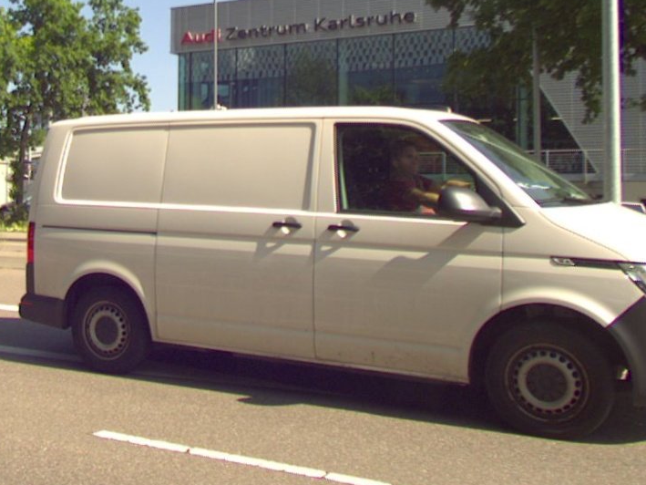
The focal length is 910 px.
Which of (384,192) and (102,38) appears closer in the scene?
(384,192)

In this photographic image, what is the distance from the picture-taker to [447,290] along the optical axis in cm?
574

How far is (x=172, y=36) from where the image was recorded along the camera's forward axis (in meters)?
48.6

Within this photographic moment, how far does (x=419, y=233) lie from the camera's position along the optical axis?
5821mm

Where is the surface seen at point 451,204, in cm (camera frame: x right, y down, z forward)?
(77, -24, 606)

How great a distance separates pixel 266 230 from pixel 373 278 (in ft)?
2.50

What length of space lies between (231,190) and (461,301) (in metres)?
1.65

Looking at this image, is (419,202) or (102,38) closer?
(419,202)

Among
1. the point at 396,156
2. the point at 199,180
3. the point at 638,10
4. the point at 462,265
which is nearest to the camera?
the point at 462,265

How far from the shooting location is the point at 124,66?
96.4ft

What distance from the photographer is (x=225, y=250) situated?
6212 mm

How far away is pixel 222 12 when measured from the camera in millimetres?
47662

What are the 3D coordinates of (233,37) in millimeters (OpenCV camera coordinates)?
(-4511, -10348, 47362)

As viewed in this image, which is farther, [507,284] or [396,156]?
[396,156]

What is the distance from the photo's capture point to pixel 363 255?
5903 mm

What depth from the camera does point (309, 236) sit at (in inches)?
237

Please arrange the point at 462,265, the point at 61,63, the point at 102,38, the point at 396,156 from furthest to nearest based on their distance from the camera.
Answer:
the point at 102,38, the point at 61,63, the point at 396,156, the point at 462,265

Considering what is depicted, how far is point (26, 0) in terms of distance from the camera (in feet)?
96.0

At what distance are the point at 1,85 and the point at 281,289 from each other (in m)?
23.3

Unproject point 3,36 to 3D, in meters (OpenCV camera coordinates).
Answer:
(-10.34, -6.56, 28.20)

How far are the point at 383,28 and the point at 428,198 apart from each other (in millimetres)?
39791

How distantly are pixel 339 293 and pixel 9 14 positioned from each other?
2674 cm

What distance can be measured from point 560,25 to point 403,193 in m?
16.9
